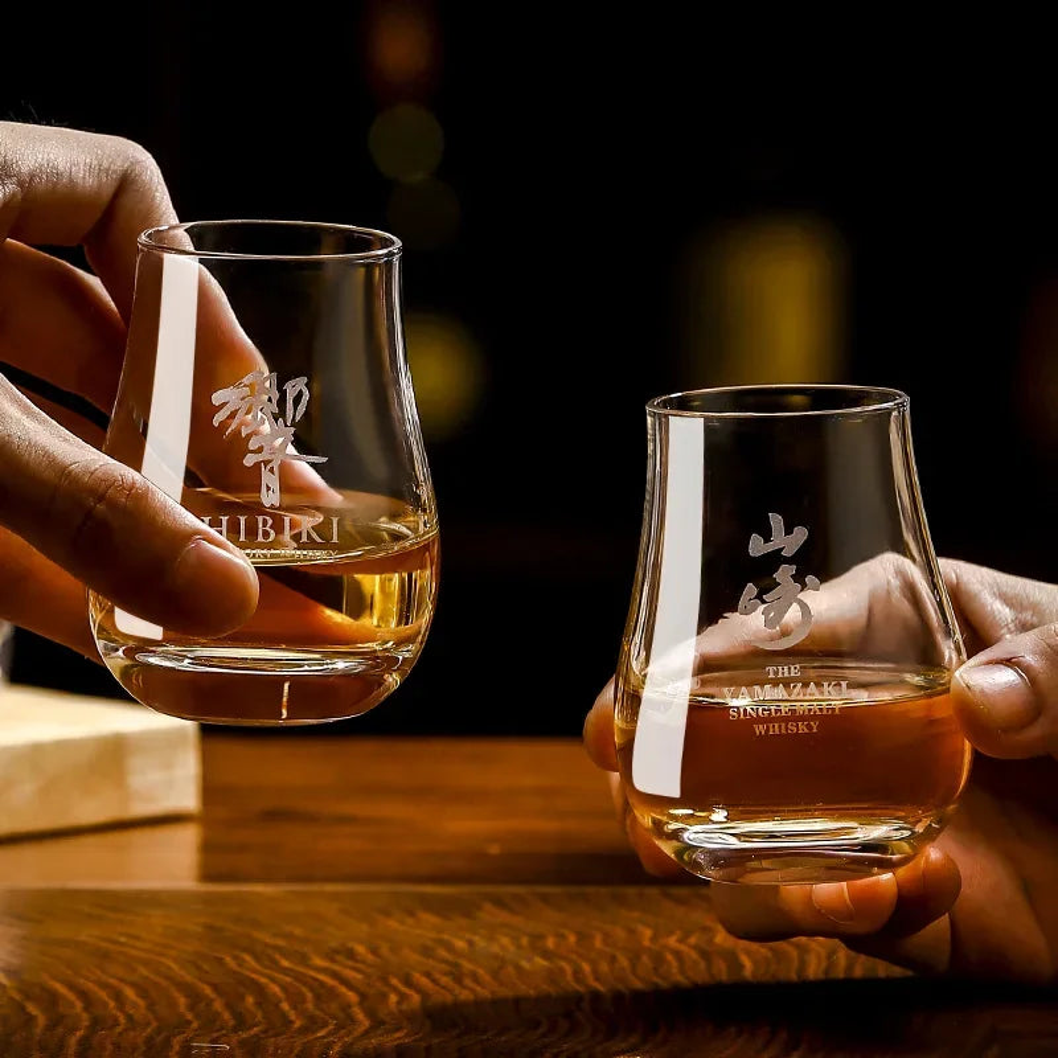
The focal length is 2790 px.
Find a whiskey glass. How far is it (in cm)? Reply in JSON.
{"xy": [279, 467], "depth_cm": 50.0}
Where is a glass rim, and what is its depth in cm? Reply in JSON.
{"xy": [364, 257], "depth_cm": 51.5}
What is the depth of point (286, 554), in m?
0.501
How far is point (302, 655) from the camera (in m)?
0.507
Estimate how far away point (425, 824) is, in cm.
70.9
